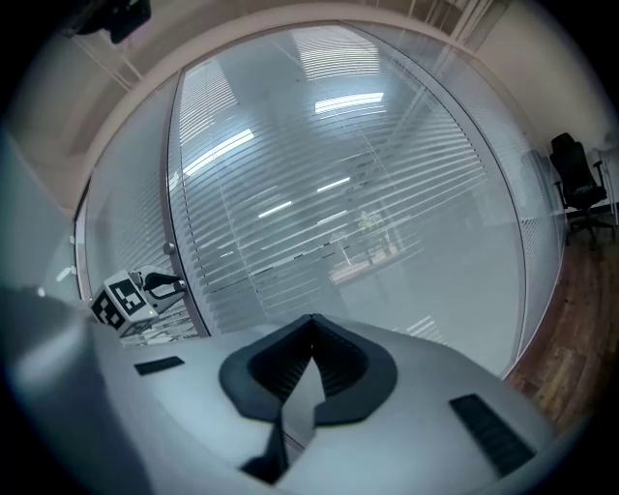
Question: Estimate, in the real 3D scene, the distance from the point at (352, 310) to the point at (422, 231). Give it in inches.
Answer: 9.5

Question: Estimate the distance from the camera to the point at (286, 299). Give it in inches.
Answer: 12.0

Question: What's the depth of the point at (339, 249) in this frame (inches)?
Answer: 11.8

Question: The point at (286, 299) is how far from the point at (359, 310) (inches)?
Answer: 6.3

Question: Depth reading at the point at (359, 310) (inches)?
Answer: 11.6

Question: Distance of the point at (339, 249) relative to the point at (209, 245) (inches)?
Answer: 12.3

